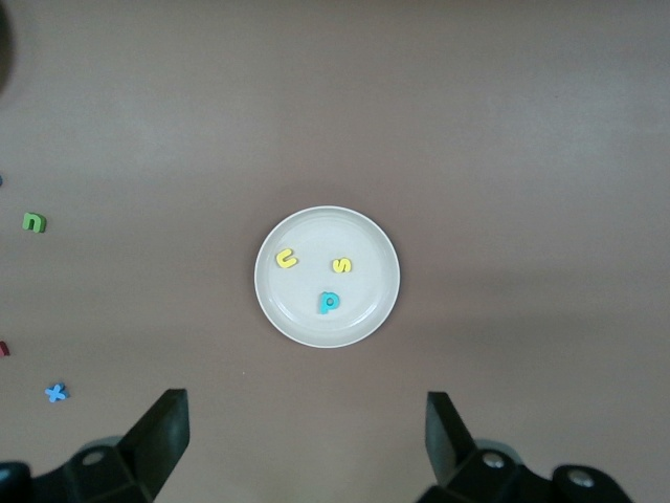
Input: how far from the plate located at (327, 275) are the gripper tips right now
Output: About 41 cm.
